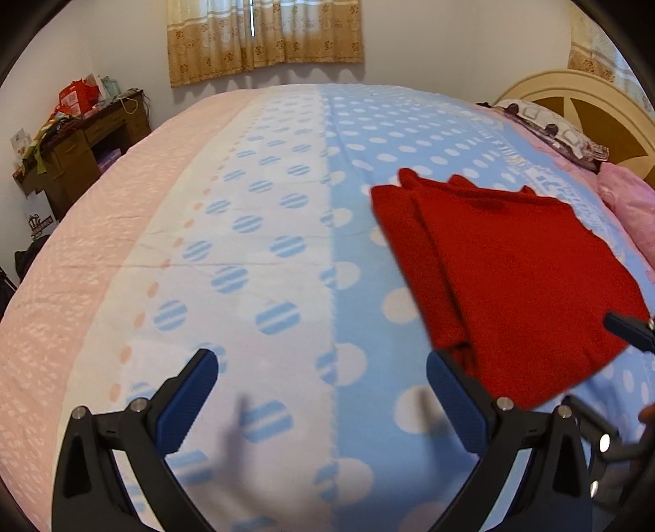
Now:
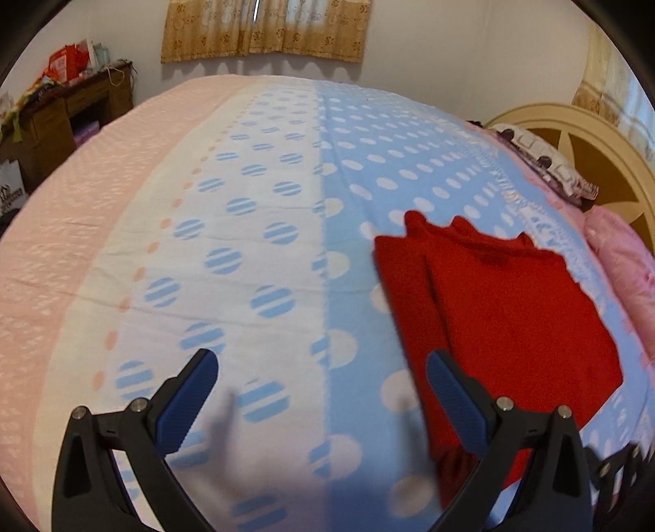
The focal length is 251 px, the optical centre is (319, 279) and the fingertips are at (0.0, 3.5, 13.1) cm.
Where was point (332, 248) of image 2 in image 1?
[337, 206]
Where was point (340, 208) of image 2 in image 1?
[343, 177]
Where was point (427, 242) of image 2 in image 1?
[420, 190]
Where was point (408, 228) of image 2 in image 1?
[402, 181]
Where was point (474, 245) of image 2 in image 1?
[468, 194]
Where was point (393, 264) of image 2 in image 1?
[386, 206]
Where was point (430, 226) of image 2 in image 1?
[423, 180]
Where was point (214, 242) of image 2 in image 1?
[239, 212]
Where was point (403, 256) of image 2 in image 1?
[397, 202]
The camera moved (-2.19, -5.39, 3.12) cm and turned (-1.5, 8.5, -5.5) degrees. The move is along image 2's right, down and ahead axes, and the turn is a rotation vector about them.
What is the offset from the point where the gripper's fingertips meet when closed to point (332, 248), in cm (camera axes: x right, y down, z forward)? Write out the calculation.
In image 1: (337, 206)
Lens distortion: small
Without the rotation = (337, 206) rotated by (1.5, -8.5, 5.5) degrees = (307, 199)
Shift in y = 199 - 248 = -49 px
Pixels from centre = 199 - 279 = -80 px
Depth = (focal length × move down - pixels from centre × move ahead) / shift = (251 × (-5.39) - (-80) × 3.12) / (-49) = (-1352.89 - (-249.6)) / (-49) = -1103.29 / (-49) = 22.5 cm
Right of the camera = (x - centre x) × depth / focal length = (332 - 319) × 22.5 / 251 = 1.2 cm
Down from the camera = (y - centre y) × depth / focal length = (248 - 279) × 22.5 / 251 = -2.8 cm
Offset = (right, down, depth) - fingertips = (1.2, -2.8, 22.5) - (0.0, 3.5, 13.1) = (1.2, -6.3, 9.4) cm
Between the fingers? no
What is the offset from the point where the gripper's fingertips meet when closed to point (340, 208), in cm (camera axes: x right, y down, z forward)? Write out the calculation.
In image 1: (343, 177)
Lens distortion: too large to triangulate
Depth by eye ≈ 25.2 cm
Right of the camera ≈ 2.2 cm
Down from the camera ≈ -7.4 cm
Offset = (right, down, depth) - fingertips = (2.2, -7.4, 25.2) - (0.0, 3.5, 13.1) = (2.2, -10.9, 12.1) cm
Between the fingers? no
